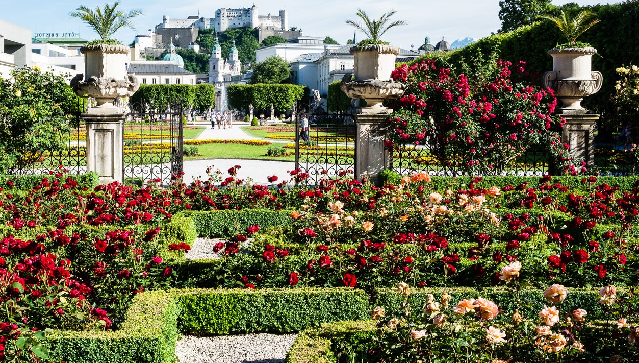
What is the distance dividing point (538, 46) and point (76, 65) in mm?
59752

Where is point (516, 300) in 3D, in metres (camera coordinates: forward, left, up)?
(4.63, -1.27, -0.78)

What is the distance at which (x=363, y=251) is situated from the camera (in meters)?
5.09

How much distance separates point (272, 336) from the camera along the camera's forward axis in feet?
15.2

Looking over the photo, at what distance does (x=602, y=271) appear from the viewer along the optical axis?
15.0ft

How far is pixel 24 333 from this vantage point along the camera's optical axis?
320 centimetres

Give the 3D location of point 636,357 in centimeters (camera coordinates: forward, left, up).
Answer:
(340, -149, -83)

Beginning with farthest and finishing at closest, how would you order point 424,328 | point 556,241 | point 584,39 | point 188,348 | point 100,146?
point 584,39 > point 100,146 > point 556,241 > point 188,348 > point 424,328

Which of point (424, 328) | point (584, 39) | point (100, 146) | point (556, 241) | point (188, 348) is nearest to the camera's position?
point (424, 328)

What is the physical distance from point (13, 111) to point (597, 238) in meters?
7.41

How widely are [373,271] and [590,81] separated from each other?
6.72 metres

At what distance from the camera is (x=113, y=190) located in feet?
23.1

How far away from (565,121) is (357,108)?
2.98 m

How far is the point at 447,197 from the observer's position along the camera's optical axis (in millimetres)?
6492

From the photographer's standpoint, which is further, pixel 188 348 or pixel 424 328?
pixel 188 348

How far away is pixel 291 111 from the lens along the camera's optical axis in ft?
168

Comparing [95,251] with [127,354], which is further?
[95,251]

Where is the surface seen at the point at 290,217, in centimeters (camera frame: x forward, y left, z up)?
(750, 32, -39)

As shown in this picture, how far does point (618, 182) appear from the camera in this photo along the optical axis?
31.1ft

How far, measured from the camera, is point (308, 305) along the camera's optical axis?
4651 millimetres

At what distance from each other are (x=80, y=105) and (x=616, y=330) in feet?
28.9

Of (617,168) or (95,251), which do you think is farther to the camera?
(617,168)

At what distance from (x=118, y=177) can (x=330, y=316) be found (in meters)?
5.92
